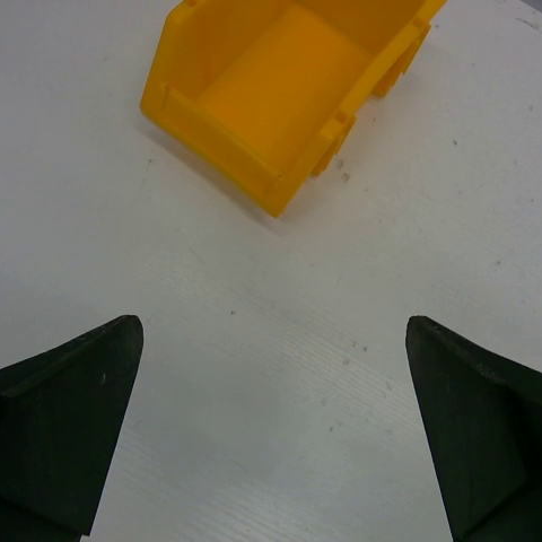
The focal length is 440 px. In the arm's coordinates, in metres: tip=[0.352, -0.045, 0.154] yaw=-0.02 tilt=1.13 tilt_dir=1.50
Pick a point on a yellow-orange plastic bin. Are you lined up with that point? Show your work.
Yellow-orange plastic bin: at (276, 90)
Going straight down, the gripper lands at: (251, 375)
Error right in the image ≈ 0.013 m
Error up in the image ≈ 0.213 m
Image right, in the arm's axes = (cos(yaw), sin(yaw)) = (cos(-0.02), sin(-0.02)) = (1.000, -0.020)
Image up, in the arm's axes = (-sin(yaw), cos(yaw)) = (0.020, 1.000)
Move = error right × image right + error up × image up = 0.013 × (1.000, -0.020) + 0.213 × (0.020, 1.000) = (0.017, 0.213) m
Target = tip + move = (0.352, -0.045) + (0.017, 0.213) = (0.369, 0.168) m
Length of the move = √(0.017² + 0.213²) = 0.214 m
Lined up (within 0.02 m)? 0.214 ≥ 0.02, so no
